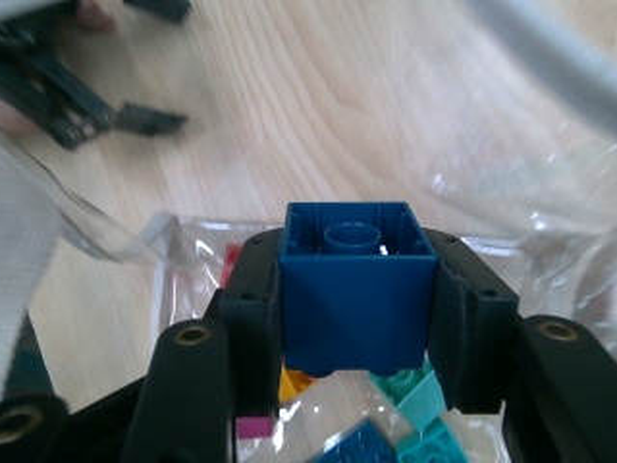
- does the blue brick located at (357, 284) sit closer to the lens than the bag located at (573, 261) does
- yes
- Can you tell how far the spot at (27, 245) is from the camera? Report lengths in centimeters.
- approximately 13.0 cm
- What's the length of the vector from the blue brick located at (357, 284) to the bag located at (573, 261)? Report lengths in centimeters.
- approximately 21.4 cm
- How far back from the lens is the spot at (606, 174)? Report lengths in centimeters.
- approximately 25.0 cm
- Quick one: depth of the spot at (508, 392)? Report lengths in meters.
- approximately 0.075 m
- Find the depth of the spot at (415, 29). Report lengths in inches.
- approximately 10.8 in
